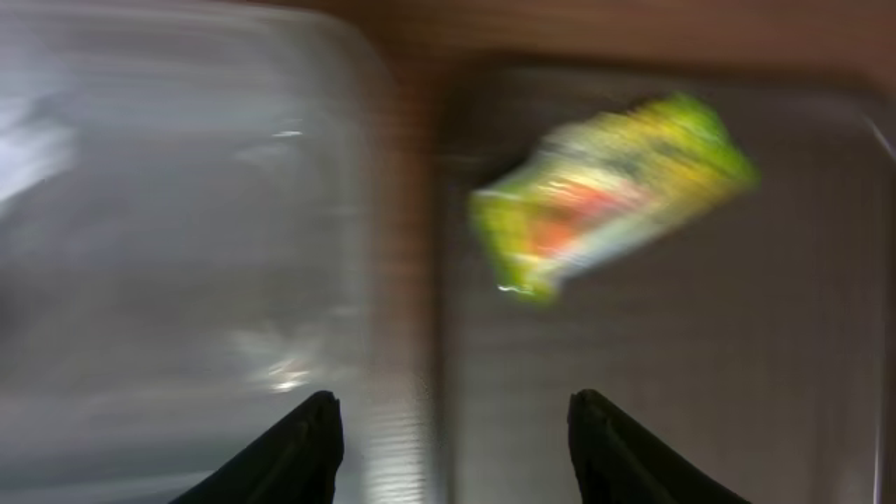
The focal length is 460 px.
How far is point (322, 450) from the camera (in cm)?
8.4
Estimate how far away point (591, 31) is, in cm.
23.3
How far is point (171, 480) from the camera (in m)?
0.200
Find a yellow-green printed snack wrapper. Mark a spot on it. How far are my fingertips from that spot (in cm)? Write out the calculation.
Where the fingertips would meet: pixel (447, 414), depth ≈ 9.5 cm
Yellow-green printed snack wrapper: pixel (626, 172), depth ≈ 23.3 cm
Forward = object depth − fingertip depth = 23.3 − 9.5 = 13.8 cm
Right of the fingertips ≈ 9.1 cm
Down from the fingertips ≈ -7.5 cm
Distance = √(forward² + right² + down²) = √(13.8² + 9.1² + (-7.5)²) = 18.2 cm
